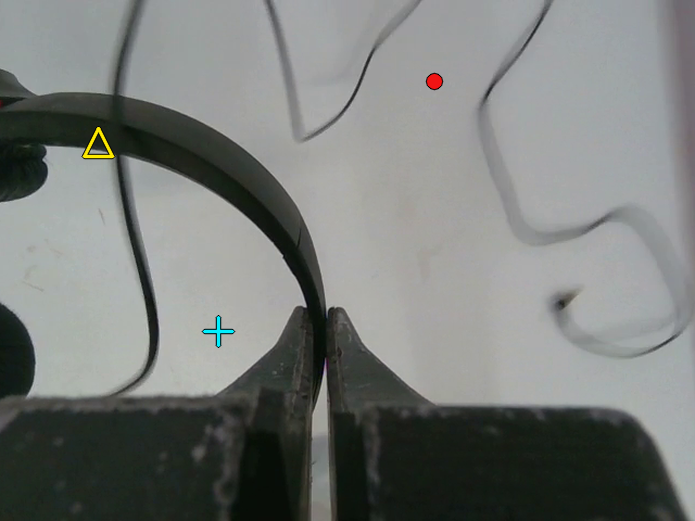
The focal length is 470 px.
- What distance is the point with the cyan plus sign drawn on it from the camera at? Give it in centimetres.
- around 34.2 centimetres
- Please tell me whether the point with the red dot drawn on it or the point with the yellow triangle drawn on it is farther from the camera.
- the point with the red dot drawn on it
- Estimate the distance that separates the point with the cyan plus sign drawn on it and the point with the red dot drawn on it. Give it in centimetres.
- around 25.5 centimetres
